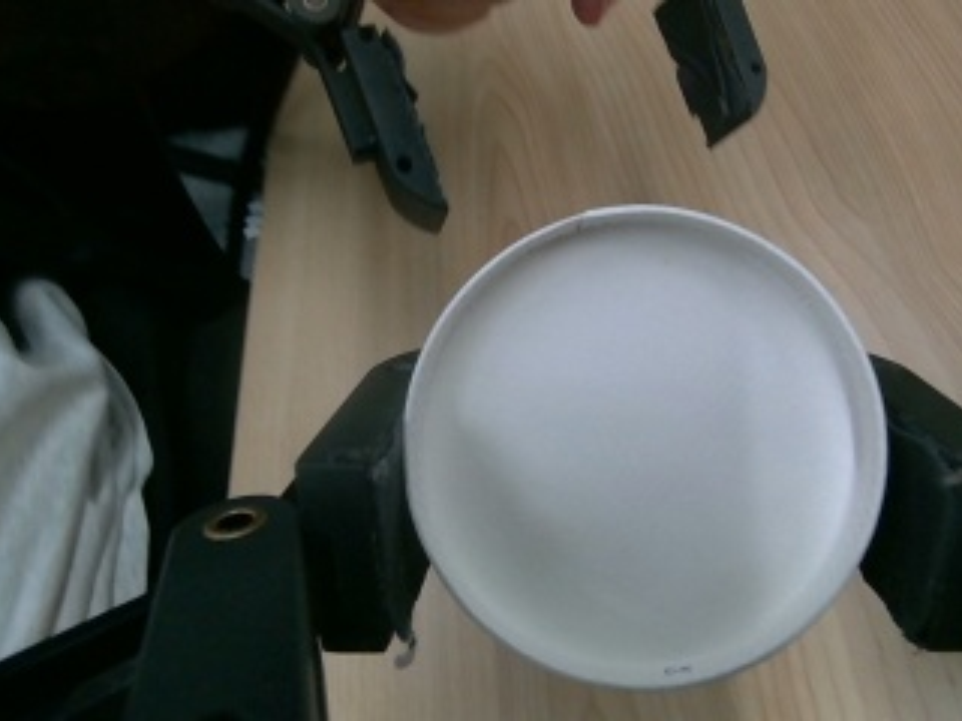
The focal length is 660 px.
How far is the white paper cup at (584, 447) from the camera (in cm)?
7.6
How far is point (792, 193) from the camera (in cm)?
25.1
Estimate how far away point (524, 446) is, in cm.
7.8
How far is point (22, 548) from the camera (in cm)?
22.0
